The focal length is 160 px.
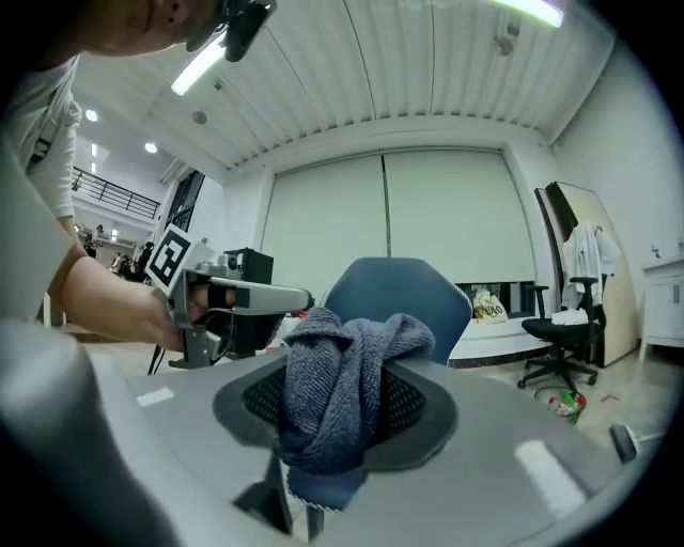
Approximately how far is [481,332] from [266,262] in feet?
7.38

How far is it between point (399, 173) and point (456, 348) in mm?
2076

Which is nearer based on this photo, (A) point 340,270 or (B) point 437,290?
(B) point 437,290

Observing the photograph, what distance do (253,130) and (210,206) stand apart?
1803 mm

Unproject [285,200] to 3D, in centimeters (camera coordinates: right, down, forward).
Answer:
(-84.3, -107.4, 226.1)

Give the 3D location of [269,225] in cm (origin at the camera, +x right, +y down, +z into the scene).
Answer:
(-107.9, -68.3, 227.0)

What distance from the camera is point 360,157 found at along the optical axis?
201.1 cm

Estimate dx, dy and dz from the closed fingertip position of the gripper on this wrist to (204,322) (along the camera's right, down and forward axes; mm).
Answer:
(-155, 7, 47)

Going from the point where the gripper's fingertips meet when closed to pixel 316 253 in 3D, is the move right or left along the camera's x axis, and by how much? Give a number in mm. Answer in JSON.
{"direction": "left", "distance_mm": 299}

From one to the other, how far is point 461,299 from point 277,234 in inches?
89.63

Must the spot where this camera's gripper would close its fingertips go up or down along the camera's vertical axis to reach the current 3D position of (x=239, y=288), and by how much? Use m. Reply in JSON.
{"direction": "up", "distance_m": 0.035}

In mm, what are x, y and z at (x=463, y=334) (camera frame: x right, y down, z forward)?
(1120, 587, 1229)

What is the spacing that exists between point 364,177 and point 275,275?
1.77 metres

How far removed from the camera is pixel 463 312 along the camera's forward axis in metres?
0.42

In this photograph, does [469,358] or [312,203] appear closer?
[469,358]

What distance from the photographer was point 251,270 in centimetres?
144.0

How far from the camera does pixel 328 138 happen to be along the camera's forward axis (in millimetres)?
1876

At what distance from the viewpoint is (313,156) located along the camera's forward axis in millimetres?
2096

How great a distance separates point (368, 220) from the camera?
6.081ft

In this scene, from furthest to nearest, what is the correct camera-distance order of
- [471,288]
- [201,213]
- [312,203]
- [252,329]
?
[201,213], [312,203], [471,288], [252,329]

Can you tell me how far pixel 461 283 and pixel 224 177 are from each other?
13.687ft

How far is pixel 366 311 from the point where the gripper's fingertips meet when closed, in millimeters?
409

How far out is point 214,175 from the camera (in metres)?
2.29

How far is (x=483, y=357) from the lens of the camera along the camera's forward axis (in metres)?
1.12

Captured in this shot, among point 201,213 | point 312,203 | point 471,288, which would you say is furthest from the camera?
point 201,213

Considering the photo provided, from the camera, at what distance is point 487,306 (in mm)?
1302

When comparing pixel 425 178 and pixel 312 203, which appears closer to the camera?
pixel 425 178
